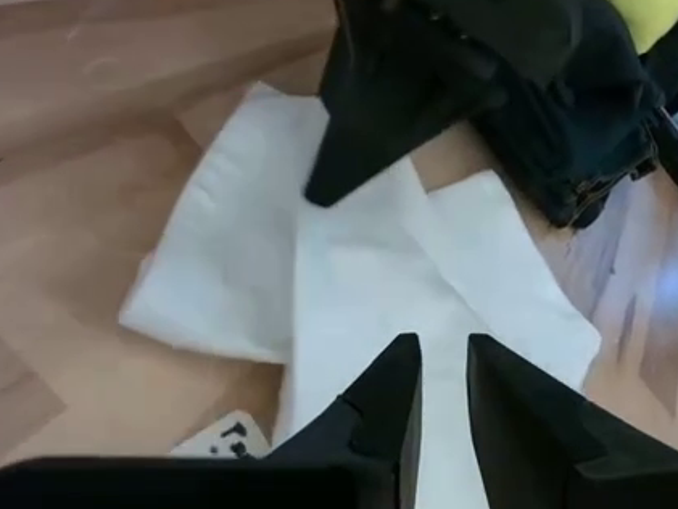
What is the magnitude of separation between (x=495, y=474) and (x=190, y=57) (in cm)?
22.0

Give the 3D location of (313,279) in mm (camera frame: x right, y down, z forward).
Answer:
(-10, 10, 205)

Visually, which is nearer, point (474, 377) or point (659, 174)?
point (474, 377)

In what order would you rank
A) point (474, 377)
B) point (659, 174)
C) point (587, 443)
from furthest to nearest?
1. point (659, 174)
2. point (474, 377)
3. point (587, 443)

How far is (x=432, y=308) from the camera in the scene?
234mm

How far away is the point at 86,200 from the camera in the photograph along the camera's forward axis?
17.9 centimetres

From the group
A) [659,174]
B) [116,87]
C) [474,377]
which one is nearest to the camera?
[474,377]

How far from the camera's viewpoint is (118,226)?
0.593 feet

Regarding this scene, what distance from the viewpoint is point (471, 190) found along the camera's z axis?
30.2 cm

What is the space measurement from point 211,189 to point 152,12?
0.09 m

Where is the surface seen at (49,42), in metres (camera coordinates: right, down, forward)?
(-0.104, -0.077, 0.199)

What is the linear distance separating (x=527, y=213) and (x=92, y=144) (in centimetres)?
26.5

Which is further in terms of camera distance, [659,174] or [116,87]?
[659,174]

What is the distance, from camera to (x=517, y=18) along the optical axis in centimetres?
12.7

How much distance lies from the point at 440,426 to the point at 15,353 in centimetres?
15.2

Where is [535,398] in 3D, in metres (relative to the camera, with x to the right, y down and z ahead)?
(0.028, 0.021, 0.072)

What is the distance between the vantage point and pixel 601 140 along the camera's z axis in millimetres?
329

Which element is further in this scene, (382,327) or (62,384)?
(382,327)

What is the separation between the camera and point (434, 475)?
20.2cm

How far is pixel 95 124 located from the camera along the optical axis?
194 millimetres

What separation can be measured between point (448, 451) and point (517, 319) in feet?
0.28

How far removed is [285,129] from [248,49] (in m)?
0.05

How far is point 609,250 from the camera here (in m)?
0.40
